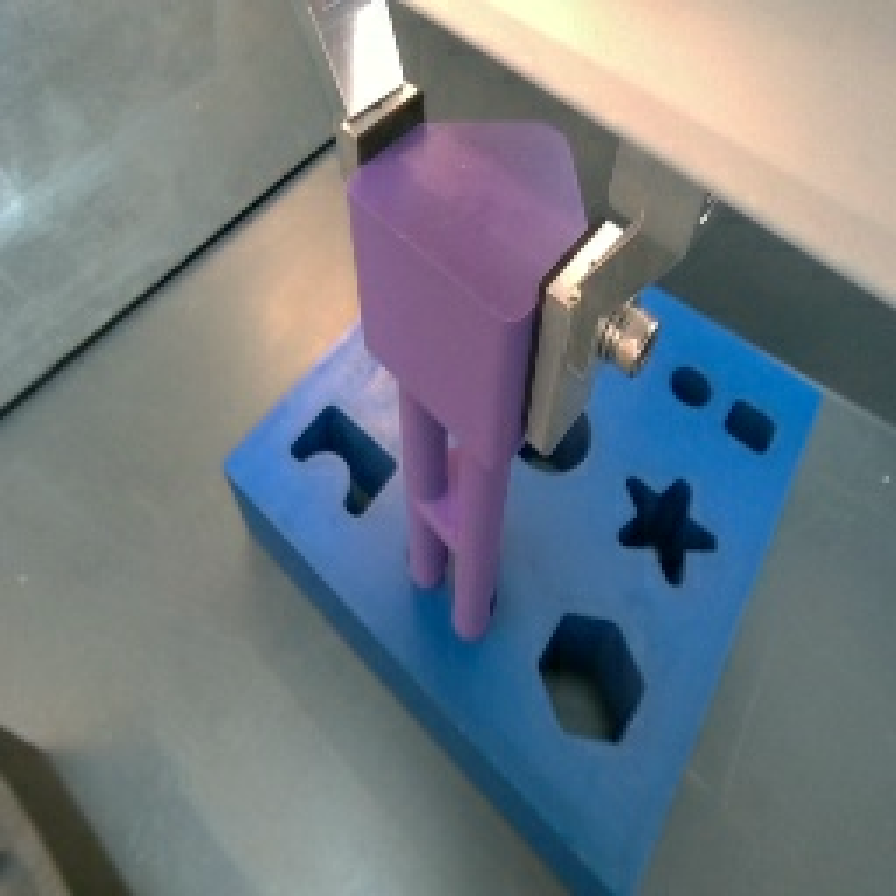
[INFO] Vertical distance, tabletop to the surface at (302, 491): 50 mm
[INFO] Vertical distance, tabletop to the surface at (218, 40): 69 mm
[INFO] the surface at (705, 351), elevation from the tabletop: 49 mm
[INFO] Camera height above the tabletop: 275 mm
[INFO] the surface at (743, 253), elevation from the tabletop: 44 mm
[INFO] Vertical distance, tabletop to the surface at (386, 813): 0 mm
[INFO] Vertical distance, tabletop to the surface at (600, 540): 50 mm
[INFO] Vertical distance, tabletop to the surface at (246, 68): 52 mm
